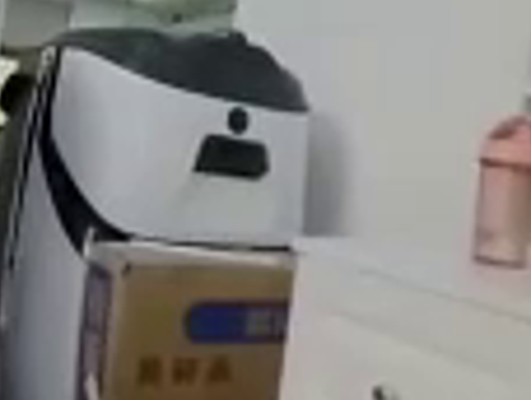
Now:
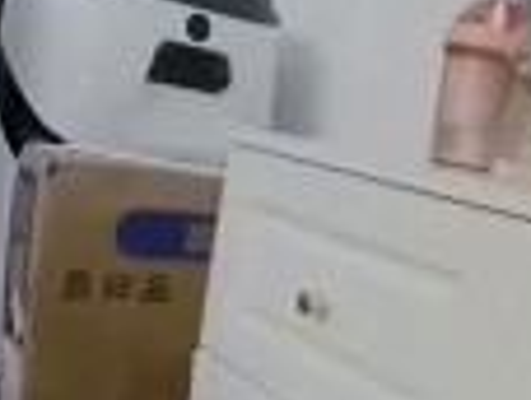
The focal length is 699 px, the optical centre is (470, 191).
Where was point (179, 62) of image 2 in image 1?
[222, 154]
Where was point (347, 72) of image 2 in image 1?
[369, 148]
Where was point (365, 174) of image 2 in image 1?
[425, 286]
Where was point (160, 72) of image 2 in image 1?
[205, 163]
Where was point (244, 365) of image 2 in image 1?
out of view
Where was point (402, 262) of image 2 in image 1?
[464, 363]
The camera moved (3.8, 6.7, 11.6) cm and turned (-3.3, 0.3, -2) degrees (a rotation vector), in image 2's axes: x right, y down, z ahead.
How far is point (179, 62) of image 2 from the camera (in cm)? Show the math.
Match in image 1: (222, 154)
Lens distortion: too large to triangulate
Estimated depth ≈ 120.4 cm
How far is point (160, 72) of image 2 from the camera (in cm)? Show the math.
Match in image 1: (205, 163)
Lens distortion: too large to triangulate
Estimated depth ≈ 118.1 cm
